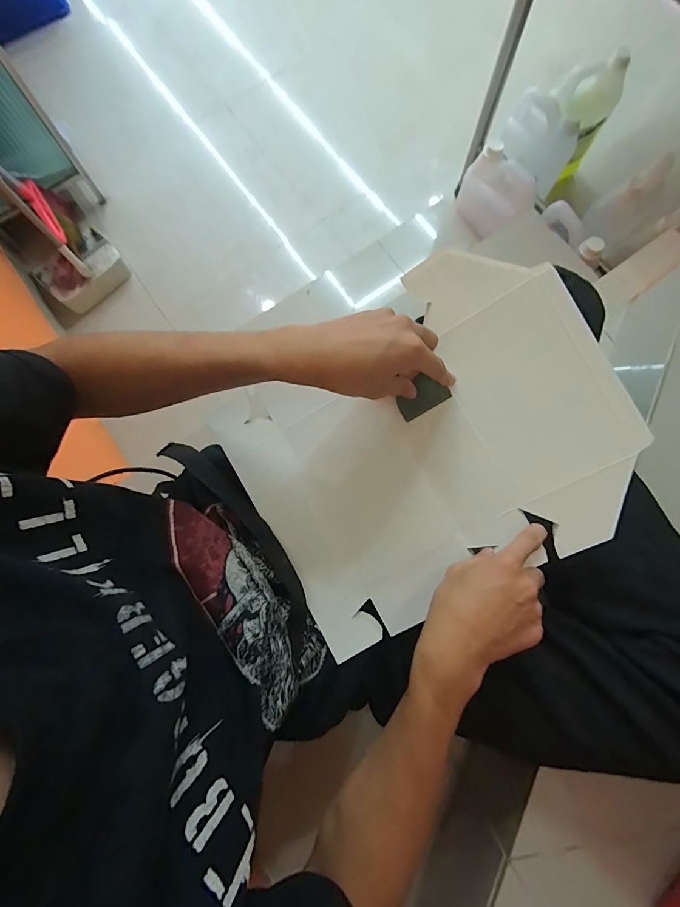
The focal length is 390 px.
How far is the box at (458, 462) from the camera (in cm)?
37.5
